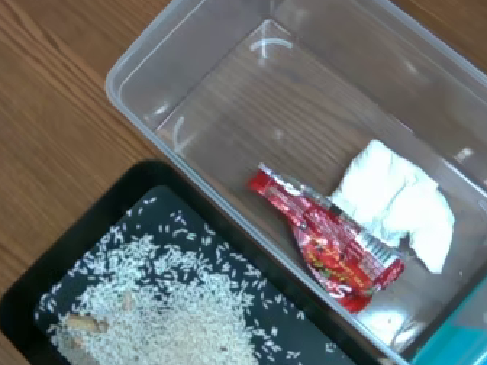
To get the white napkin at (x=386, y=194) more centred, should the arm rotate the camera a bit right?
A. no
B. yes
B
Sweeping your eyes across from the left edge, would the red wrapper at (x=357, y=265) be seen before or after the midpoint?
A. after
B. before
A
